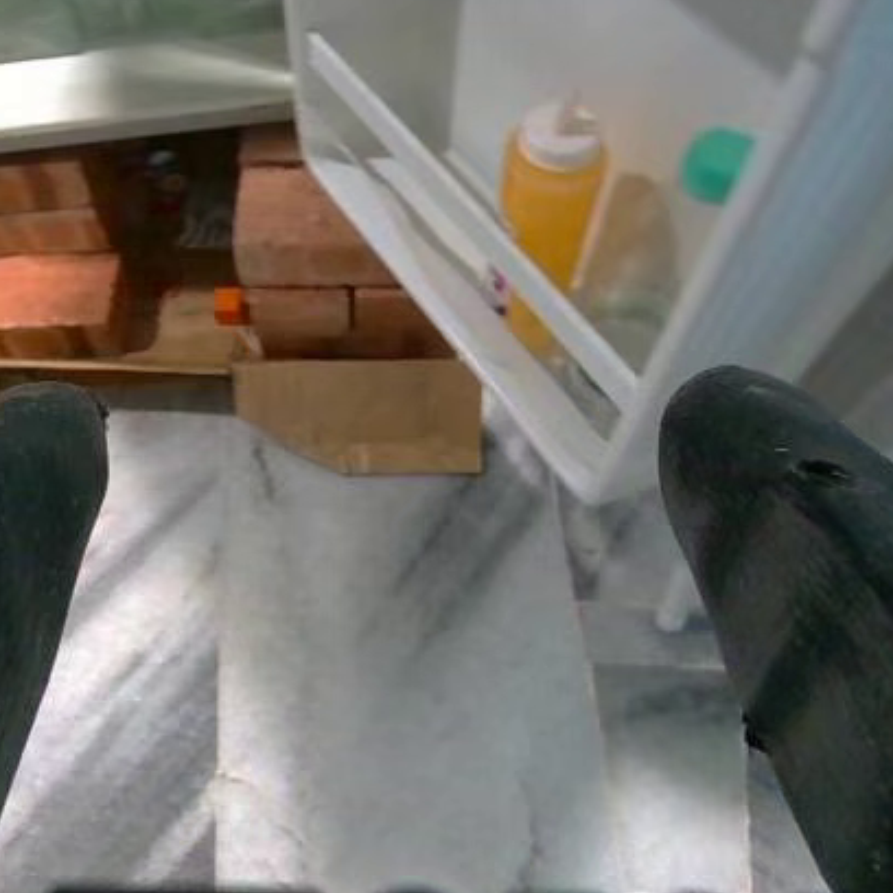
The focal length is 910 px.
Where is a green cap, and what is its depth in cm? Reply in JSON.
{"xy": [712, 160], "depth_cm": 39.4}
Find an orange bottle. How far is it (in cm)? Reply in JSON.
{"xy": [557, 189], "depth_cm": 44.1}
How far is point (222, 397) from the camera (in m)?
0.90
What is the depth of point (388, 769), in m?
0.72
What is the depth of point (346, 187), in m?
0.65
